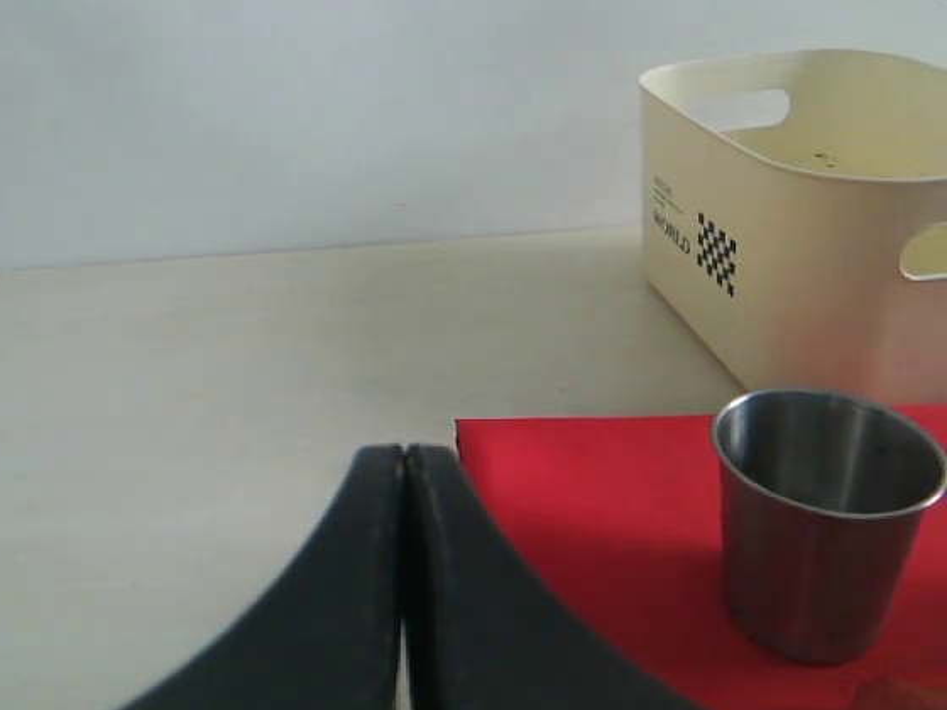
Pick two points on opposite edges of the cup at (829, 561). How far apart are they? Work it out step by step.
Real size: about 9.9 cm
Edges: (829, 393), (829, 665)
Size in pixels = 665 - 393 = 272 px
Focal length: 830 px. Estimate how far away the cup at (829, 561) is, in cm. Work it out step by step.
Distance = focal length * real size / size in pixels = 830 * 9.9 / 272 = 30.2 cm
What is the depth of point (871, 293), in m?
0.379
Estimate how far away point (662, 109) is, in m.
0.494
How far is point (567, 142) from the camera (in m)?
0.646
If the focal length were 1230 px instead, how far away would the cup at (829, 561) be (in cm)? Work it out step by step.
Distance = focal length * real size / size in pixels = 1230 * 9.9 / 272 = 44.8 cm
